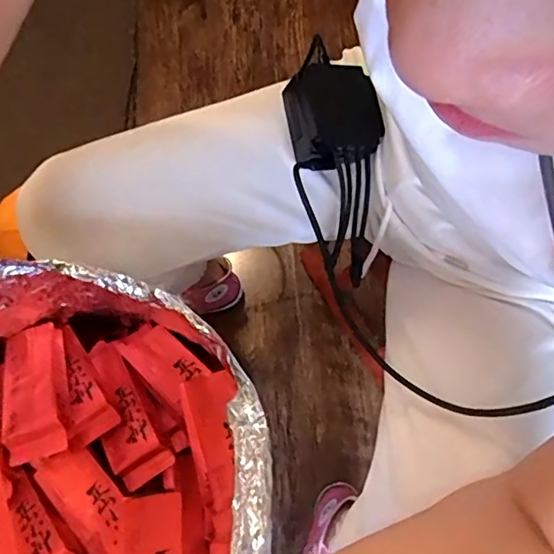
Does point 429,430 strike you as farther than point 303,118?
No

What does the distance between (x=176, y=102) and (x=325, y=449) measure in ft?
2.318

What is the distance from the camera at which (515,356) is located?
1.464 ft

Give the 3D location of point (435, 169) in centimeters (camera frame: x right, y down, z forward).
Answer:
(9.7, -6.6, 32.3)

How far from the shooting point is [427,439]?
1.352 ft

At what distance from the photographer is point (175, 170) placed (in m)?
0.463

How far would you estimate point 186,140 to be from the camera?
48.3cm

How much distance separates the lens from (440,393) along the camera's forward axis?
17.58 inches

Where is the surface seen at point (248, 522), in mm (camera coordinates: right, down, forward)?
(-19, 165, 355)

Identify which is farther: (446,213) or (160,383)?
(160,383)

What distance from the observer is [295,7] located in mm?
1139

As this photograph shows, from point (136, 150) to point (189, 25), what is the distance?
0.768m

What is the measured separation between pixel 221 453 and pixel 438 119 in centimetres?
34.0

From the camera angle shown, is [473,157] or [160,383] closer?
[473,157]

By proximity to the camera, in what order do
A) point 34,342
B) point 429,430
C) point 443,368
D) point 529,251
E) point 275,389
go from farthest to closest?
point 275,389, point 34,342, point 443,368, point 429,430, point 529,251

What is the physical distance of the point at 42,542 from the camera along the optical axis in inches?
17.99

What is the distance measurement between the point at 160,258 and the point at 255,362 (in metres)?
0.402

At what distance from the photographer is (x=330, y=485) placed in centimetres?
78.6

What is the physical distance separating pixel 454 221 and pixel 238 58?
2.573 ft

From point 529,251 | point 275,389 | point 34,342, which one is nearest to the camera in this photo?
point 529,251

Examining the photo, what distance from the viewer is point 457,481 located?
38.8cm

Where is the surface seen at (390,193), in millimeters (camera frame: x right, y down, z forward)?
(102, -76, 478)

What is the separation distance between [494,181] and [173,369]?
0.366 metres
